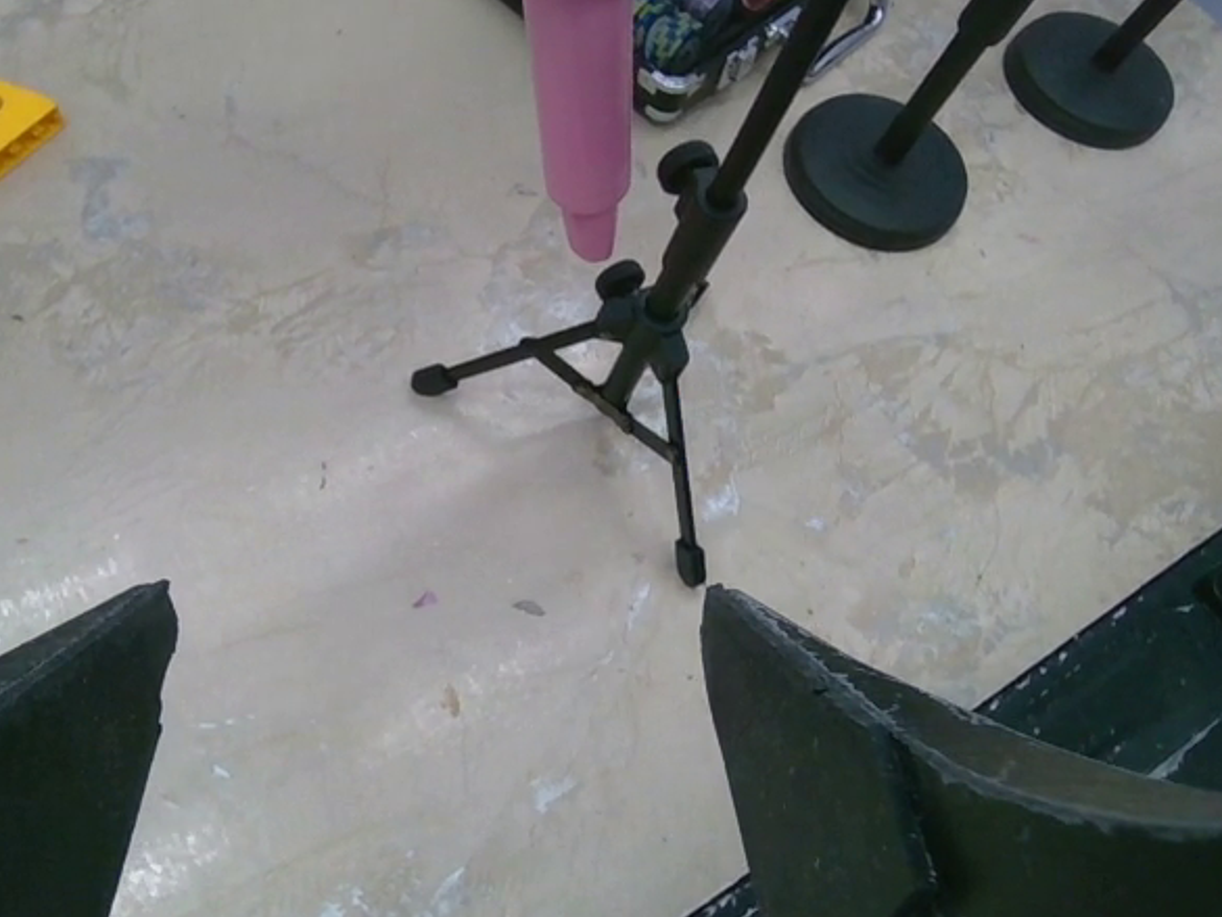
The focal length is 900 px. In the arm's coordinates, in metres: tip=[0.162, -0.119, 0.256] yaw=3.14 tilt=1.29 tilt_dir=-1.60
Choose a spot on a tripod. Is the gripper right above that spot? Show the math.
Tripod: pixel (642, 345)
Spot straight below the gripper: (400, 773)
Error right in the image ≈ 0.092 m
Error up in the image ≈ 0.159 m
Image right, in the arm's axes = (cos(yaw), sin(yaw)) = (cos(3.14), sin(3.14)) = (-1.000, 0.002)
Image up, in the arm's axes = (-sin(yaw), cos(yaw)) = (-0.002, -1.000)
Move = error right * image right + error up * image up = 0.092 * (-1.000, 0.002) + 0.159 * (-0.002, -1.000) = (-0.092, -0.159) m
Target = tip + move = (0.162, -0.119) + (-0.092, -0.159) = (0.070, -0.278) m
Distance to move = sqrt((-0.092)^2 + (-0.159)^2) = 0.184 m
Lined up (within 0.02 m)? 0.184 >= 0.02, so no
